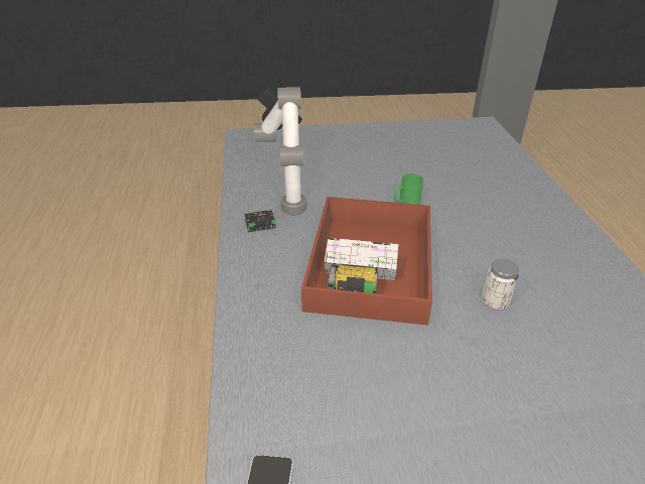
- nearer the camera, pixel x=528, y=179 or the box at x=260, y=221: box at x=260, y=221
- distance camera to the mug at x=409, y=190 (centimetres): 152
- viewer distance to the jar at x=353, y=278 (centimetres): 118
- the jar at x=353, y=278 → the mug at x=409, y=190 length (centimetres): 46
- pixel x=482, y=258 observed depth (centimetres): 136
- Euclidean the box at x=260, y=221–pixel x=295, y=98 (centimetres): 36
